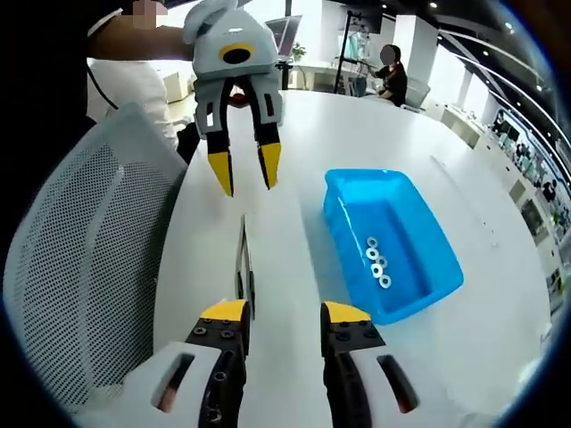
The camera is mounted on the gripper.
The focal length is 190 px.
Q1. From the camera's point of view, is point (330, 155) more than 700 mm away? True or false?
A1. false

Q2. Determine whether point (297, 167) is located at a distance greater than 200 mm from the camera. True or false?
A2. true

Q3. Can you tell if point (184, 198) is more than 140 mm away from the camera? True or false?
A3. true

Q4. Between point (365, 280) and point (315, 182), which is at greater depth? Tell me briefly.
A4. Measured from the camera, the farther of point (365, 280) and point (315, 182) is point (315, 182).

